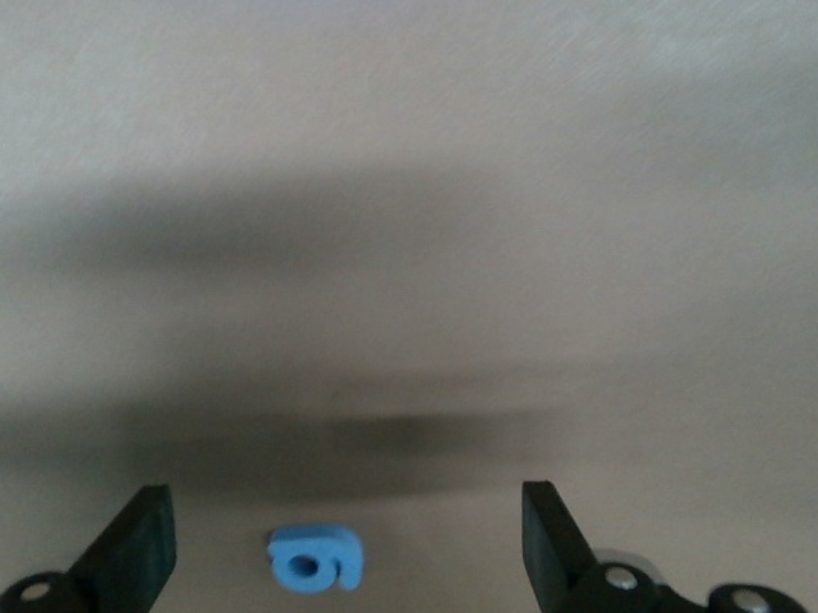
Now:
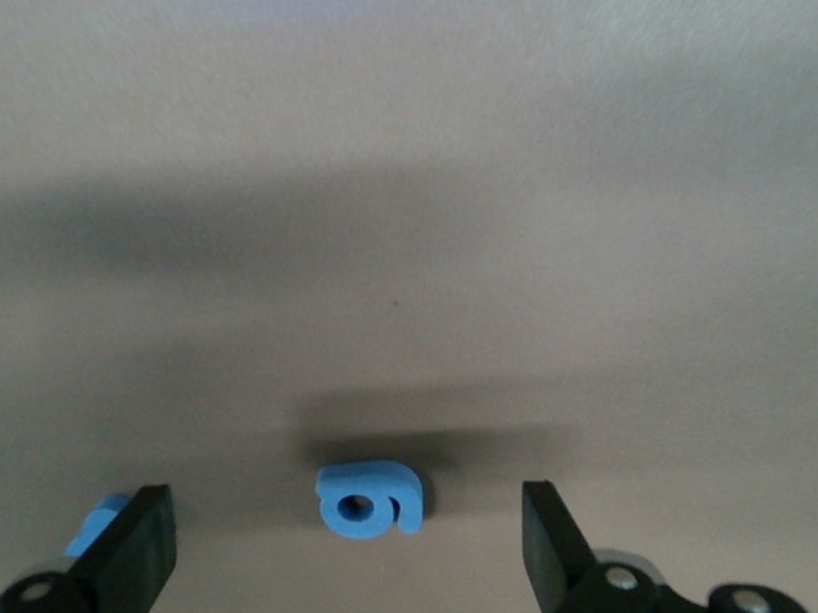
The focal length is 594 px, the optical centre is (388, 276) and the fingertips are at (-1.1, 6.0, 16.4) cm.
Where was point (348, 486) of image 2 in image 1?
[298, 546]
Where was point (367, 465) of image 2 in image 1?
[317, 527]
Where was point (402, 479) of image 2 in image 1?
[345, 542]
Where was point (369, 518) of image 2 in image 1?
[314, 575]
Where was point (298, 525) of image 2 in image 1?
[251, 580]
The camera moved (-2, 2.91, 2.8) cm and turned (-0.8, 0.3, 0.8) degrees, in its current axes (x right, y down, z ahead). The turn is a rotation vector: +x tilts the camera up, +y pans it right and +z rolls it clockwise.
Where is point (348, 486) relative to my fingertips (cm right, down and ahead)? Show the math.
Same point in image 1: (298, 546)
Lens distortion: small
With the camera's turn undone = (298, 546) rotated by (0.8, -0.3, -0.8) degrees = (299, 538)
Disparity in y = 538 − 486 = 52 px
Pixels from centre = 538 − 276 = 262 px
Depth = (focal length × move down − pixels from centre × move ahead) ÷ disparity = (594 × 2.91 − 262 × 2.8) ÷ 52 = (1728.54 − 733.6) ÷ 52 = 994.94 ÷ 52 = 19.1 cm
Right of the camera = (x − centre x) × depth ÷ focal length = (348 − 388) × 19.1 ÷ 594 = -1.3 cm
Down from the camera = (y − centre y) × depth ÷ focal length = (486 − 276) × 19.1 ÷ 594 = 6.8 cm
From the fingertips = (right, down, depth) − fingertips = (-1.3, 6.8, 19.1) − (-1.1, 6.0, 16.4) = (-0.2, 0.8, 2.7) cm
Would the fingertips close on that exact spot? no
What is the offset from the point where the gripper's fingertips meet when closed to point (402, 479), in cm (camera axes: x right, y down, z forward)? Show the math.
Same point in image 1: (345, 542)
Lens distortion: small
With the camera's turn undone = (345, 542) rotated by (0.8, -0.3, -0.8) degrees = (346, 533)
Disparity in x = 346 − 402 = -56 px
Pixels from centre = 346 − 388 = -42 px
Depth = (focal length × move right − pixels from centre × move ahead) ÷ disparity = (594 × (-2) − (-42) × 2.8) ÷ (-56) = (-1188 − (-117.6)) ÷ (-56) = -1070.4 ÷ (-56) = 19.1 cm
Right of the camera = (x − centre x) × depth ÷ focal length = (402 − 388) × 19.1 ÷ 594 = 0.5 cm
Down from the camera = (y − centre y) × depth ÷ focal length = (479 − 276) × 19.1 ÷ 594 = 6.5 cm
From the fingertips = (right, down, depth) − fingertips = (0.5, 6.5, 19.1) − (-1.1, 6.0, 16.4) = (1.6, 0.5, 2.7) cm
Would the fingertips close on that exact spot? no
